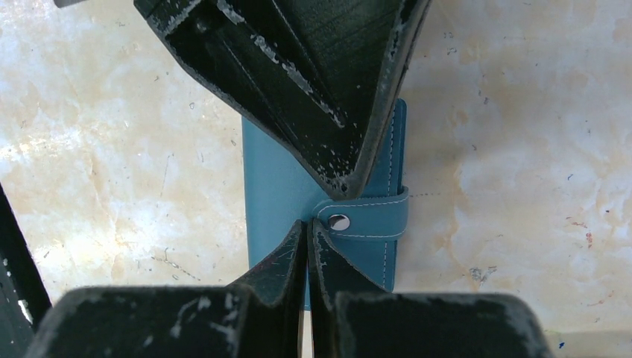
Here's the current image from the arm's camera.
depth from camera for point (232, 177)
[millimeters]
Roughly 174 millimeters.
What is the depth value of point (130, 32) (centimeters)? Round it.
The depth is 16 centimeters.
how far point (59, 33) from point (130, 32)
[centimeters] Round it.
Close to 4 centimeters.
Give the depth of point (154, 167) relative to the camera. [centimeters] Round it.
About 18 centimeters from the camera.
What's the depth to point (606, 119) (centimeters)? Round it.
Point (606, 119) sits about 15 centimeters away.
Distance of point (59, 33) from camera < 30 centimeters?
Yep
